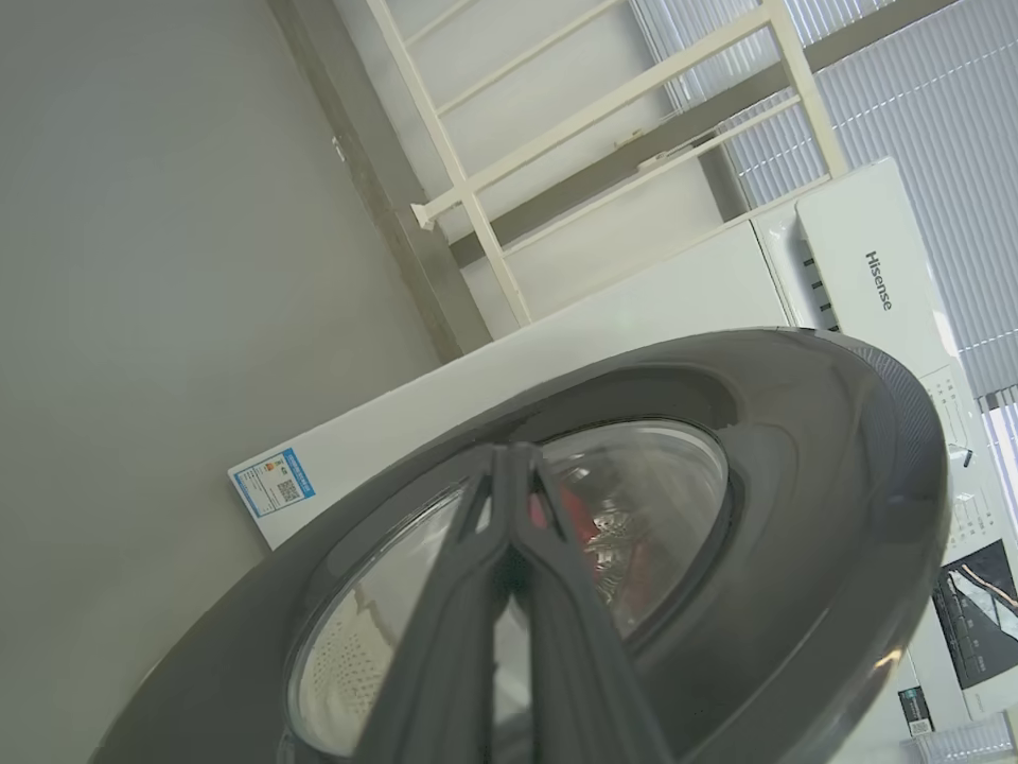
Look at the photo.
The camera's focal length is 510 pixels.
How much is the width of the label seen at column 274, row 481? Reply in plain English.
Answer:
The label seen at column 274, row 481 is roughly 63 millimetres across.
